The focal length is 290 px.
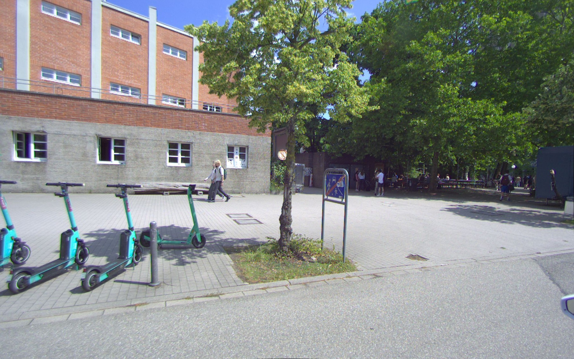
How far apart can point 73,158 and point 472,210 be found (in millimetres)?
17395

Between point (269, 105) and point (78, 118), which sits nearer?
point (269, 105)

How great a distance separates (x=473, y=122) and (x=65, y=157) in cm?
2103

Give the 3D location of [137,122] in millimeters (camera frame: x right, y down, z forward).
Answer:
(-7182, -2678, 13905)

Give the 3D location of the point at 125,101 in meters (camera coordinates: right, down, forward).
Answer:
(-7.60, -3.56, 13.67)

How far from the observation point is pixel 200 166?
49.8 ft

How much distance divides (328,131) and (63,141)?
18.4m

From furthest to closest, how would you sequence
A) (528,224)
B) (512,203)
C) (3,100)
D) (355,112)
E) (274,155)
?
(274,155) → (512,203) → (3,100) → (528,224) → (355,112)

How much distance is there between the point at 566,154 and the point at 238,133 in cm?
1650

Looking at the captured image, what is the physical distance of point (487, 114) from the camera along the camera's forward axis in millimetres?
15867

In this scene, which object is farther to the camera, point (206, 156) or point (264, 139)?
point (264, 139)

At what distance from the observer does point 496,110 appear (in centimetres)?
1921

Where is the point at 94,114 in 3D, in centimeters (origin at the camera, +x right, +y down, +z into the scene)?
(-873, -291, 1319)

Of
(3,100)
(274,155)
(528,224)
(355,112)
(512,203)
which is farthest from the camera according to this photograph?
(274,155)

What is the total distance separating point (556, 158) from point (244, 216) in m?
16.2

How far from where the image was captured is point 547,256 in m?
5.97

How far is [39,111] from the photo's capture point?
40.8 feet

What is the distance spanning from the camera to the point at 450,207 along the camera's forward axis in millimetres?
12954

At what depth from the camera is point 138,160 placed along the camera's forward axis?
14.0 metres

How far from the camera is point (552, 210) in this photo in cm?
1297

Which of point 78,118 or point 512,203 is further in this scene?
point 512,203

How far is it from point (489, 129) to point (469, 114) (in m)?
2.24

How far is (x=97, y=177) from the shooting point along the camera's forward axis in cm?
1337
